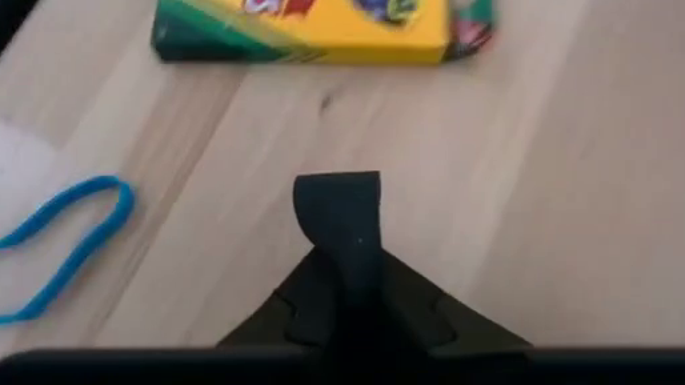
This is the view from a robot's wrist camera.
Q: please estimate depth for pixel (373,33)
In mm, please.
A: 138 mm.
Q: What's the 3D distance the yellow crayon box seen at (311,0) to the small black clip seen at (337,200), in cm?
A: 8 cm.
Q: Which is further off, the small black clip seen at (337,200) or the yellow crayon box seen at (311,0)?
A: The yellow crayon box.
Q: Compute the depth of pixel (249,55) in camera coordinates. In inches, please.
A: 6 in.
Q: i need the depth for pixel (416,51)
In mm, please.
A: 139 mm.
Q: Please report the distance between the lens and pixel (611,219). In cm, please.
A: 13 cm.
